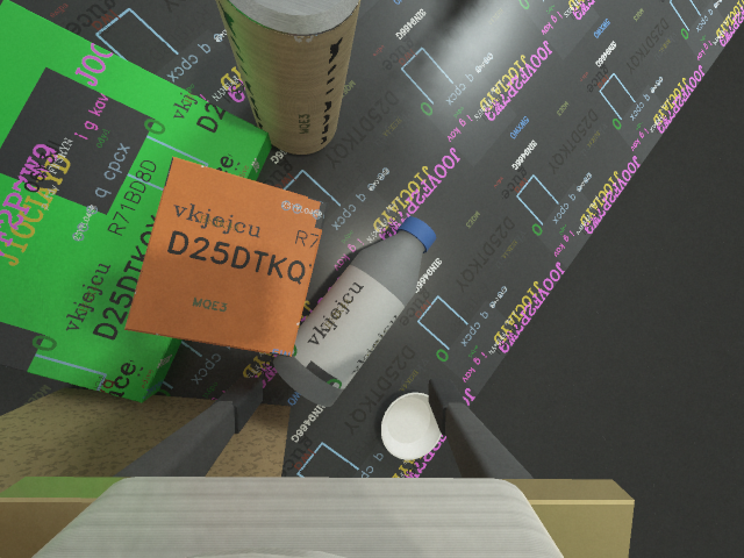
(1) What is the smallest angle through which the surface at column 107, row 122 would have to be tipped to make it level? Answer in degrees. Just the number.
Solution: 0
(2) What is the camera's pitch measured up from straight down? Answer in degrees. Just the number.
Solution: 13
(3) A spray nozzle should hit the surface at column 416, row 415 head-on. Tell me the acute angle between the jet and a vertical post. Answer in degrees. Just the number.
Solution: 0
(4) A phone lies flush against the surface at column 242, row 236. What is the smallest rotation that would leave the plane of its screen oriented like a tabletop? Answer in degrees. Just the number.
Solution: 0
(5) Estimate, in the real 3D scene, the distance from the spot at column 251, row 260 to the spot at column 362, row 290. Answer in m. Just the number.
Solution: 0.098
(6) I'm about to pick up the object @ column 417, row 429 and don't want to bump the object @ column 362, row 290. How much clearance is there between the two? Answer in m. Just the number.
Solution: 0.050
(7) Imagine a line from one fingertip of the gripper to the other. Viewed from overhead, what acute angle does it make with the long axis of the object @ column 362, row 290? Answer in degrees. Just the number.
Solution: 52
